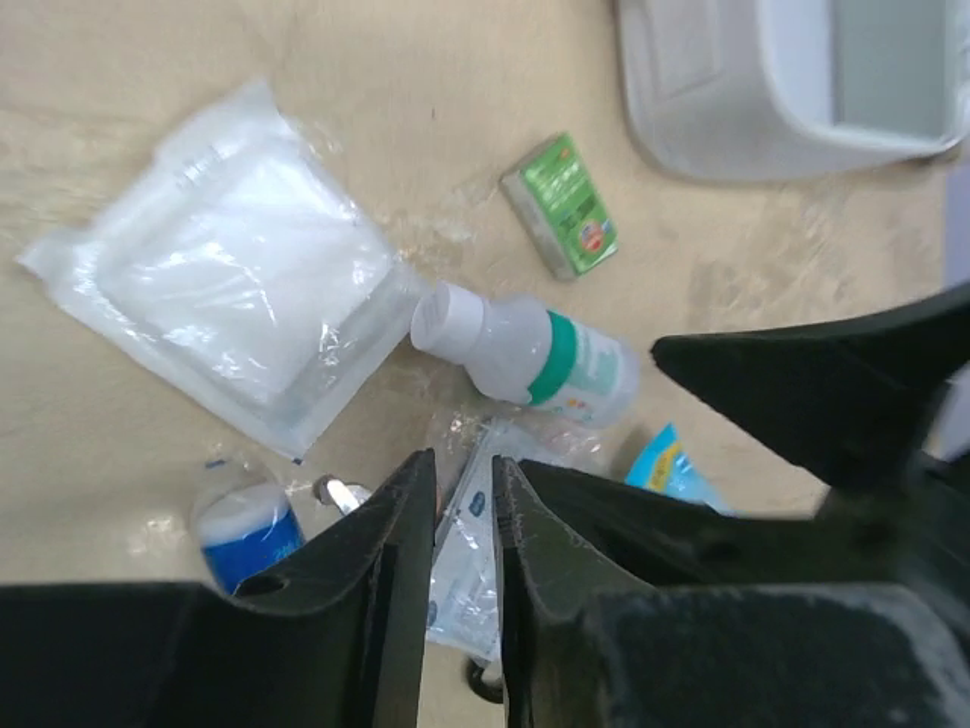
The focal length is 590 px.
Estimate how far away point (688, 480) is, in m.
0.34
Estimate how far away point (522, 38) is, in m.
0.28
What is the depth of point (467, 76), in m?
0.26
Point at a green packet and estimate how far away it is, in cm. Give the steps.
Pixel: (550, 190)
Edges: (532, 153), (590, 269)
Apparent size = sqrt((590 - 532)^2 + (269 - 153)^2) = 130 px
Real size ≈ 5.9 cm
Depth = focal length * real size / apparent size = 590 * 5.9 / 130 = 26.8 cm
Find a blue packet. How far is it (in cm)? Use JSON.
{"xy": [661, 470], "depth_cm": 32.6}
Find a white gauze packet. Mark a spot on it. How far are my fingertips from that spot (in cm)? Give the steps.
Where the fingertips would meet: pixel (462, 466), depth ≈ 14.8 cm
White gauze packet: pixel (237, 273), depth ≈ 19.6 cm
Forward = object depth - fingertip depth = 19.6 - 14.8 = 4.8 cm
Right of the fingertips ≈ -7.8 cm
Down from the fingertips ≈ -5.6 cm
Distance = sqrt(forward^2 + right^2 + down^2) = sqrt(4.8^2 + (-7.8)^2 + (-5.6)^2) = 10.7 cm
